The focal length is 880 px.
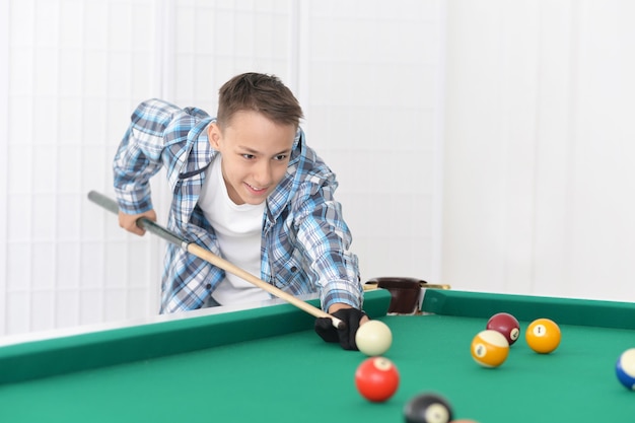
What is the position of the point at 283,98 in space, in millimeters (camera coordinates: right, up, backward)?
(-99, 327, -2549)

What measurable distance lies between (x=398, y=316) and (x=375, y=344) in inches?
25.3

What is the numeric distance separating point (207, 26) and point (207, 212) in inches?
73.6

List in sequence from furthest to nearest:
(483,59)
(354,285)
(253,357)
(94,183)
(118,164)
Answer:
(483,59) > (94,183) > (118,164) > (354,285) > (253,357)

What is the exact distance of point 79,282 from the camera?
176 inches

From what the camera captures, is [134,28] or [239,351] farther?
[134,28]

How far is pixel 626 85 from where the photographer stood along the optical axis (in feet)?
17.3

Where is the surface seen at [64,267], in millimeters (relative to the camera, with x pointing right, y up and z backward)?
(-1286, -283, -4461)

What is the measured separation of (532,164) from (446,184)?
2.06 ft

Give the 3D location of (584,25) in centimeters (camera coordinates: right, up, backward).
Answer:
(164, 114, -539)

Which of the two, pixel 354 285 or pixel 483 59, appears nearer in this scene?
pixel 354 285

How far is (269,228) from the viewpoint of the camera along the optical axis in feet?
9.45

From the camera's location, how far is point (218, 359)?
1.91 metres

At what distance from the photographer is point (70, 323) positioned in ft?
14.6

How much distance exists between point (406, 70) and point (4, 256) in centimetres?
235

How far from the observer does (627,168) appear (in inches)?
208

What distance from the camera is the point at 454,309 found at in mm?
2611

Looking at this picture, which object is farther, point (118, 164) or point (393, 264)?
point (393, 264)

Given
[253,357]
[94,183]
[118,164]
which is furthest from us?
[94,183]

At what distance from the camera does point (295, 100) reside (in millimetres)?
2621

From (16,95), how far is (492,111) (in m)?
2.97

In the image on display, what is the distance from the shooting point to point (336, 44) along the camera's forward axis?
15.8ft

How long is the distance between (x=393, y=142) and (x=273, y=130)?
8.19ft
